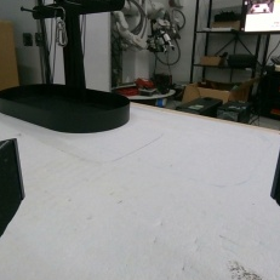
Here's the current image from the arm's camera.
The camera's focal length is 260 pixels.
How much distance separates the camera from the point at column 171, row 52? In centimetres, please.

363.5

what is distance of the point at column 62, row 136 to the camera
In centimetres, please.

37.0

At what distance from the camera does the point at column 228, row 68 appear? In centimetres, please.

321.2

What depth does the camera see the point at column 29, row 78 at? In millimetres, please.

2457

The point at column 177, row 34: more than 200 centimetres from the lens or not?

Yes

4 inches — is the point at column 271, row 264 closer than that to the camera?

No

